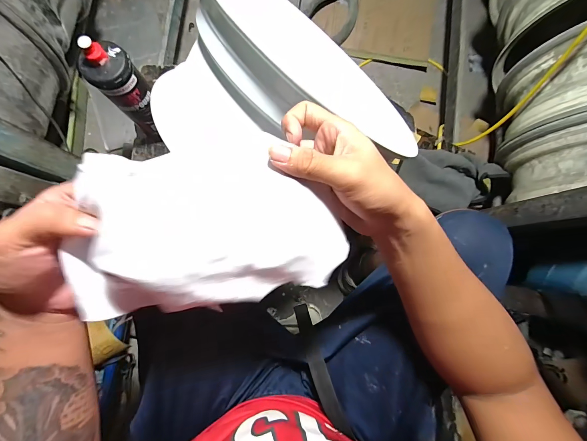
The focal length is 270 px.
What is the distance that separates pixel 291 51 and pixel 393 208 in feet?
1.412

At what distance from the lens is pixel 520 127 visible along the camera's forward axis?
23.63 inches

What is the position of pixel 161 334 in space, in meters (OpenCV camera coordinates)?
(-0.164, 0.140, 0.329)

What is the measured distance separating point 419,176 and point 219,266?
2.007 feet

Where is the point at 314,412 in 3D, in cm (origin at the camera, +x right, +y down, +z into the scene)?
(3.0, 27.0, 37.5)

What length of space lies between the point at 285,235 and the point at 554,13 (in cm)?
77.6

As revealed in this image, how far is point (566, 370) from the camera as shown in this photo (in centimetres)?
70.7

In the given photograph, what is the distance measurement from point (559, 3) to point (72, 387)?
100.0 centimetres

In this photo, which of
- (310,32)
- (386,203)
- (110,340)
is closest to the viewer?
(386,203)

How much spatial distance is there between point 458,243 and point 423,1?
1.163 meters

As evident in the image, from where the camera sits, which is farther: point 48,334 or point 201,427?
point 201,427

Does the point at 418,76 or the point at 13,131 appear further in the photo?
the point at 418,76

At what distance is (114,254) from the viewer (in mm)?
184

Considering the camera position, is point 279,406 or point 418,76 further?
point 418,76

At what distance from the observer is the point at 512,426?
0.240 metres

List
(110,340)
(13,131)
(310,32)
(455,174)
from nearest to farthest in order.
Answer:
(13,131) < (310,32) < (110,340) < (455,174)

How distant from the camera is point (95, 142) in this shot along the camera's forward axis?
0.859 metres

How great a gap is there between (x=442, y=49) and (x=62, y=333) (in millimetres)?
1281

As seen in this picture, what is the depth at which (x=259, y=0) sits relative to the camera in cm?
46.1

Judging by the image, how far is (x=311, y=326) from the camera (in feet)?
1.443

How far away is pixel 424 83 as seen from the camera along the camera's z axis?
97.0 centimetres

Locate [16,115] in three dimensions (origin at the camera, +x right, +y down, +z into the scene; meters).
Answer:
(-0.544, -0.206, 0.523)

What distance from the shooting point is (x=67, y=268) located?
0.646ft
